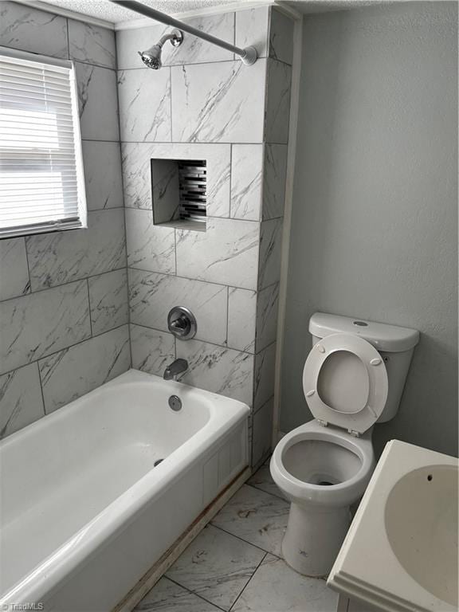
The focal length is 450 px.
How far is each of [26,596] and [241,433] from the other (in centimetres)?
124

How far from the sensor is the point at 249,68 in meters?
1.89

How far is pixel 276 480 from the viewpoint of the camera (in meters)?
1.83

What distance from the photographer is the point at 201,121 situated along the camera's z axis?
6.79 feet

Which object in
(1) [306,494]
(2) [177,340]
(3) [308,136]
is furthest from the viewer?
(2) [177,340]

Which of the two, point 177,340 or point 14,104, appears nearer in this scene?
point 14,104

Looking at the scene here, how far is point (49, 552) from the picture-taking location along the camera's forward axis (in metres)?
1.87

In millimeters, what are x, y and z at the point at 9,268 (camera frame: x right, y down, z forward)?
(-931, -157, 1929)

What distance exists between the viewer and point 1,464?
1969 millimetres

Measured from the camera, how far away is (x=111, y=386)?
249cm

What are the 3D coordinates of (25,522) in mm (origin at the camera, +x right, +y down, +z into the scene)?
(-893, 945, 1988)

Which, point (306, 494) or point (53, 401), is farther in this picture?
point (53, 401)

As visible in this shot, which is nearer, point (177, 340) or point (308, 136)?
point (308, 136)

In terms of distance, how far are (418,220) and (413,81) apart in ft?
1.79

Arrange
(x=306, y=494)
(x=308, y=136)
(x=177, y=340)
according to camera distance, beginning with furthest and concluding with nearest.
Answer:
(x=177, y=340)
(x=308, y=136)
(x=306, y=494)

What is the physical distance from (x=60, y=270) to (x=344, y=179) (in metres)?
1.38

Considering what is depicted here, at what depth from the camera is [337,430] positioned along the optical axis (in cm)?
211

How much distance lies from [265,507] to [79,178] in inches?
73.2

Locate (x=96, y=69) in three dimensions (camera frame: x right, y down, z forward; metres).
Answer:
(-0.63, -1.12, 2.15)

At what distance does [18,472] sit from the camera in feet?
6.70

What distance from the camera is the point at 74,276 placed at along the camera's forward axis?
7.31ft

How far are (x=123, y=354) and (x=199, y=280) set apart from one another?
0.70 metres

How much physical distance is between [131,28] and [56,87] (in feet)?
1.55
